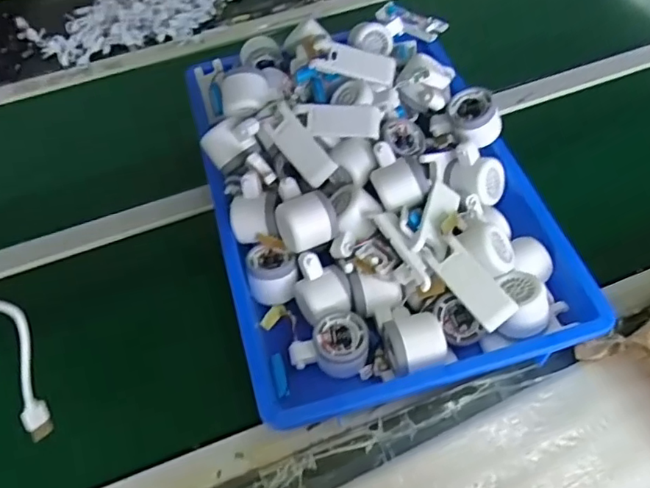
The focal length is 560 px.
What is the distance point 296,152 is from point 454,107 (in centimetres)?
20.3

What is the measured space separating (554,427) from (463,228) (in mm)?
224

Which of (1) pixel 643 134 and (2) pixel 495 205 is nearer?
(2) pixel 495 205

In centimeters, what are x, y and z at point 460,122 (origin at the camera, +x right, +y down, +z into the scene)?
(16.3, -14.6, 66.9)

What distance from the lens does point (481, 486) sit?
0.539m

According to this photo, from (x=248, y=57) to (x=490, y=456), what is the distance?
23.37 inches

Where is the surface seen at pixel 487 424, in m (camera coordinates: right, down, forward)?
(0.165, 0.183, 0.567)

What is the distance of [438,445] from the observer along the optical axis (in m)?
0.562

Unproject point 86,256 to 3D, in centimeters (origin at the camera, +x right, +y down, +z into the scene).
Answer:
(-27.3, 1.4, 63.9)

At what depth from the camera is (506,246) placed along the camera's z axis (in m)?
0.597

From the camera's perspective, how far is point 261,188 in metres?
0.644

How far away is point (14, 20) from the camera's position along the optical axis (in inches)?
39.49

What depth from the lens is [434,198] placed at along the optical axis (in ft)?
2.040

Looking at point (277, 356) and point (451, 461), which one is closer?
point (451, 461)

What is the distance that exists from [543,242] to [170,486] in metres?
0.478

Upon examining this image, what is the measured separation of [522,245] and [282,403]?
1.060ft

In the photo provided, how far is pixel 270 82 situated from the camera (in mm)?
717

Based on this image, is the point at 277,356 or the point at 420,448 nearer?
the point at 420,448

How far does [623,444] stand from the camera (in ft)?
1.779

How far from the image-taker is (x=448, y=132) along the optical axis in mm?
704

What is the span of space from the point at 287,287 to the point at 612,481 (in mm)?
378

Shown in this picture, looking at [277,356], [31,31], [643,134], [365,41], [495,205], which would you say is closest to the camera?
[277,356]

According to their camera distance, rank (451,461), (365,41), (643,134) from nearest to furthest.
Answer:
(451,461), (365,41), (643,134)
